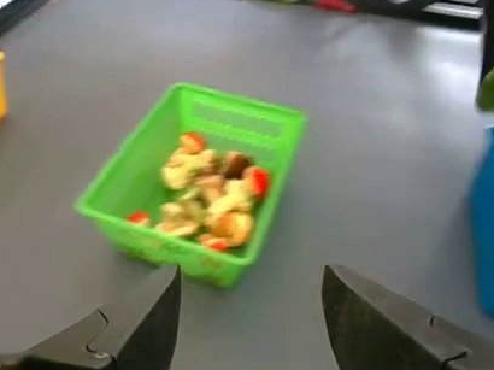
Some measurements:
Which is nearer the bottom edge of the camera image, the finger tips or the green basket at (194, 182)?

the finger tips

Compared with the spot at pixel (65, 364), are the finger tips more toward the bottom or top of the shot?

top

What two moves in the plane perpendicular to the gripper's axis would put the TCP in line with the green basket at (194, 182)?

left: 2.8 centimeters, then down: 2.4 centimeters

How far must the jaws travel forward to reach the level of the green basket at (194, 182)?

roughly 19.9 centimeters

